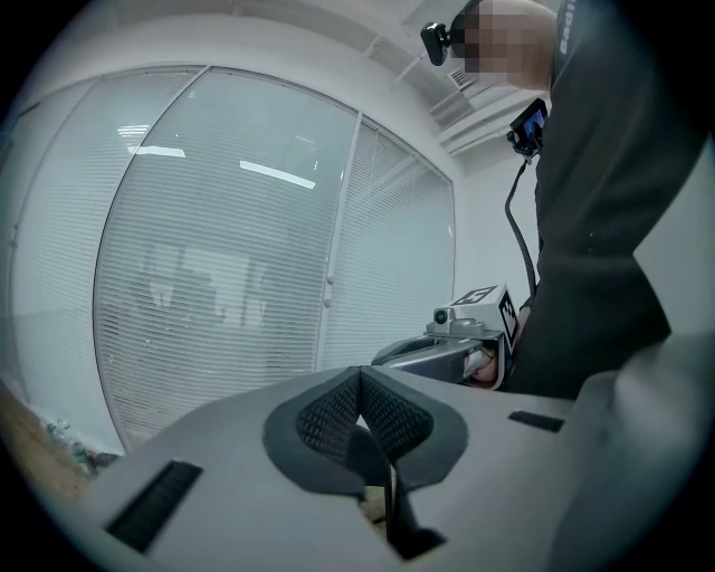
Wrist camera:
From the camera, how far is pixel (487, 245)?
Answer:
roughly 48 inches
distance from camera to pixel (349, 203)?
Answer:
roughly 33 inches
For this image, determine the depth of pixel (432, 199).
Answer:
roughly 46 inches
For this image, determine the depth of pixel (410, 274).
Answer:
roughly 40 inches
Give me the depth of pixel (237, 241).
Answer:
roughly 23 inches
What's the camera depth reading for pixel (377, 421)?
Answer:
roughly 3 inches
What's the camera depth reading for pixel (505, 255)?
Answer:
roughly 43 inches
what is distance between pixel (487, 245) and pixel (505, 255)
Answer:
roughly 7 inches
